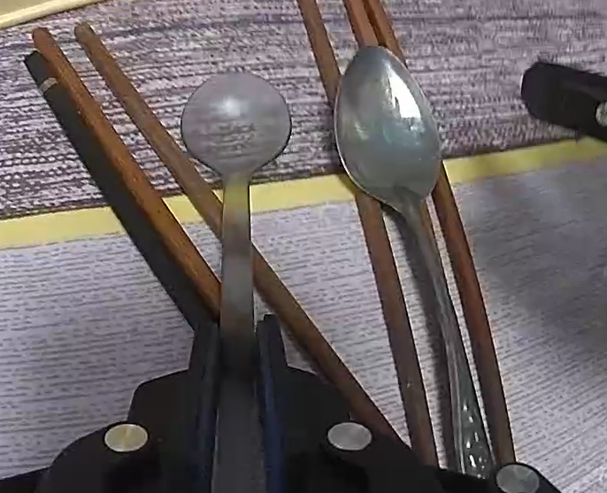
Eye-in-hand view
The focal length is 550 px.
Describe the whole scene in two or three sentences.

Metal spoons and several wooden chopsticks lie on a patterned surface with a yellow stripe running across it. Black gripper jaws reach in from the bottom, around the handle of a round-headed spoon. Another spoon with an oval bowl and a decorated handle rests on chopsticks to the right.

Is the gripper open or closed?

Closed around a spoon handle

Is the spot at pixel (515,477) set back farther from the camera than the spot at pixel (503,290)?

No.

Is the grey round spoon @ (236,131) nearer the camera than the spot at pixel (532,135), or is it the reverse?

The grey round spoon @ (236,131).

What's the camera's distance to the spot at pixel (375,168)? Round it.

17 centimetres.

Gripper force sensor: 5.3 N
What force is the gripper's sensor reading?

5.3 N

Need to know the nearer one: the spot at pixel (593,325) or the spot at pixel (452,435).

The spot at pixel (452,435).

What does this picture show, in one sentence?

A black gripper at the handle of a spoon, with another spoon and brown chopsticks on a patterned cloth-like surface.

